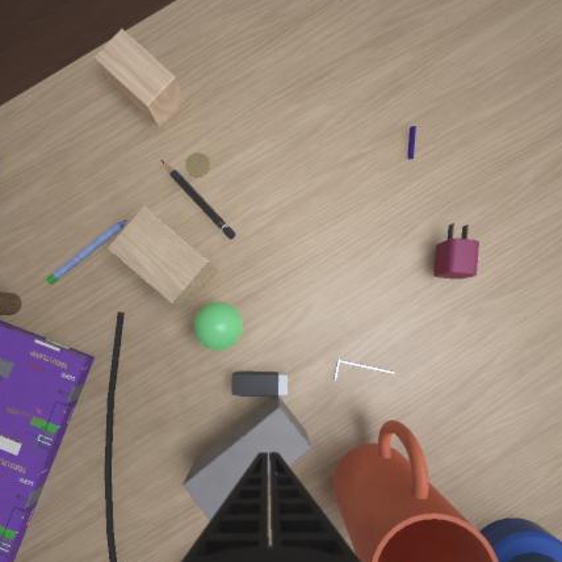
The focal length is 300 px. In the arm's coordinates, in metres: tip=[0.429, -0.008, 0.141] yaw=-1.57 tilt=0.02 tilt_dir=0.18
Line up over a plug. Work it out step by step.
Plug: pixel (259, 384)
Spot straight below the gripper: (268, 394)
Gap right in the image ≈ -0.008 m
Gap up in the image ≈ 0.010 m
Image right, in the arm's axes = (cos(yaw), sin(yaw)) = (cos(-1.57), sin(-1.57)) = (0.001, -1.000)
Image up, in the arm's axes = (-sin(yaw), cos(yaw)) = (1.000, 0.001)
Move = gap right × image right + gap up × image up = -0.008 × (0.001, -1.000) + 0.010 × (1.000, 0.001) = (0.010, 0.008) m
New position = tip + move = (0.429, -0.008) + (0.010, 0.008) = (0.439, 0.000) m
Distance to move = √(0.010² + 0.008²) = 0.013 m
Lined up before moving (within 0.02 m)? 0.013 < 0.02, so yes
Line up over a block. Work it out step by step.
Block: pixel (243, 451)
Spot straight below the gripper: (268, 394)
Gap right in the image ≈ -0.021 m
Gap up in the image ≈ -0.038 m
Image right, in the arm's axes = (cos(yaw), sin(yaw)) = (cos(-1.57), sin(-1.57)) = (0.001, -1.000)
Image up, in the arm's axes = (-sin(yaw), cos(yaw)) = (1.000, 0.001)
Move = gap right × image right + gap up × image up = -0.021 × (0.001, -1.000) + (-0.038) × (1.000, 0.001) = (-0.038, 0.021) m
New position = tip + move = (0.429, -0.008) + (-0.038, 0.021) = (0.391, 0.013) m
Distance to move = √((-0.038)² + 0.021²) = 0.043 m
Lined up before moving (within 0.02 m)? 0.043 ≥ 0.02, so no
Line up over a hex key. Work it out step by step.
Hex key: pixel (360, 365)
Spot straight below the gripper: (268, 394)
Gap right in the image ≈ 0.085 m
Gap up in the image ≈ 0.024 m
Image right, in the arm's axes = (cos(yaw), sin(yaw)) = (cos(-1.57), sin(-1.57)) = (0.001, -1.000)
Image up, in the arm's axes = (-sin(yaw), cos(yaw)) = (1.000, 0.001)
Move = gap right × image right + gap up × image up = 0.085 × (0.001, -1.000) + 0.024 × (1.000, 0.001) = (0.024, -0.085) m
New position = tip + move = (0.429, -0.008) + (0.024, -0.085) = (0.453, -0.093) m
Distance to move = √(0.024² + (-0.085)²) = 0.088 m
Lined up before moving (within 0.02 m)? 0.088 ≥ 0.02, so no
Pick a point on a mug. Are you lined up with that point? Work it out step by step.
Mug: pixel (423, 545)
Spot straight below the gripper: (268, 394)
Gap right in the image ≈ 0.121 m
Gap up in the image ≈ -0.112 m
Image right, in the arm's axes = (cos(yaw), sin(yaw)) = (cos(-1.57), sin(-1.57)) = (0.001, -1.000)
Image up, in the arm's axes = (-sin(yaw), cos(yaw)) = (1.000, 0.001)
Move = gap right × image right + gap up × image up = 0.121 × (0.001, -1.000) + (-0.112) × (1.000, 0.001) = (-0.112, -0.121) m
New position = tip + move = (0.429, -0.008) + (-0.112, -0.121) = (0.317, -0.129) m
Distance to move = √((-0.112)² + (-0.121)²) = 0.165 m
Lined up (within 0.02 m)? 0.165 ≥ 0.02, so no
